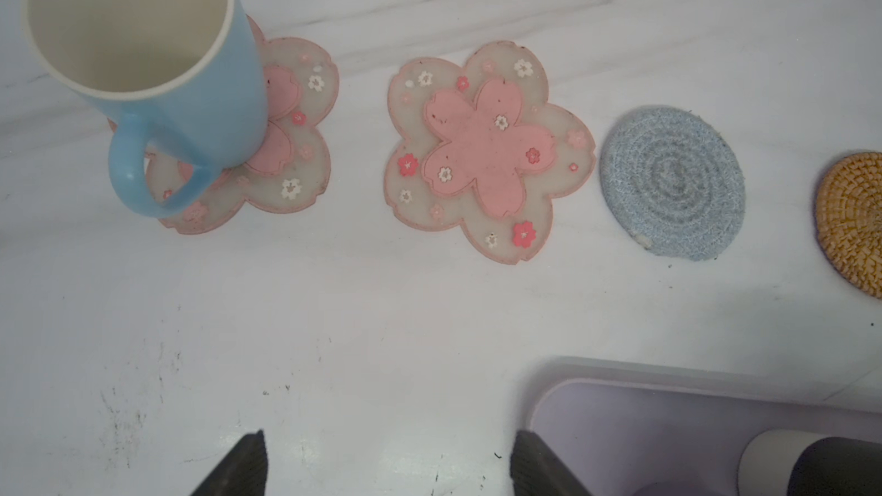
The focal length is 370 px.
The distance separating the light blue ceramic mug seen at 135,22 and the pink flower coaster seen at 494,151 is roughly 222 mm.
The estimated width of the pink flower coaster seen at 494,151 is 148 mm.
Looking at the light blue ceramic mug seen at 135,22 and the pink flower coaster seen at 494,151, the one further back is the pink flower coaster.
